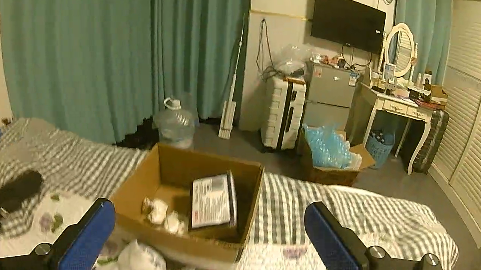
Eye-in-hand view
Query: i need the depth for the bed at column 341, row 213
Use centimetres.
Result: 44.1 centimetres.
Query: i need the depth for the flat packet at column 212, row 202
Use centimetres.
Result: 38.9 centimetres.
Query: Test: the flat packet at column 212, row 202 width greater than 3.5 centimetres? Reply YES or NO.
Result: YES.
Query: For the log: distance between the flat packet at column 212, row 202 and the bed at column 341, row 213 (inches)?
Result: 12.0 inches.
